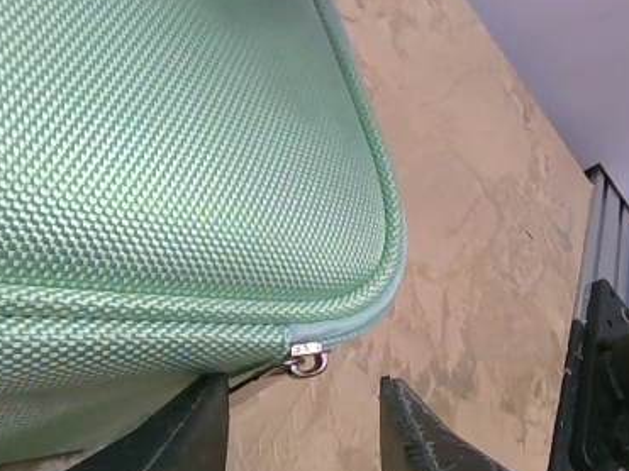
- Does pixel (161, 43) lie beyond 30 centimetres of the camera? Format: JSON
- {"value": false}
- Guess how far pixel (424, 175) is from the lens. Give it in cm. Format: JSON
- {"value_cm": 41}
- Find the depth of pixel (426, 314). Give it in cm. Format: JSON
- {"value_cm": 34}
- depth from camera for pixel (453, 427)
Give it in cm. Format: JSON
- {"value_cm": 31}
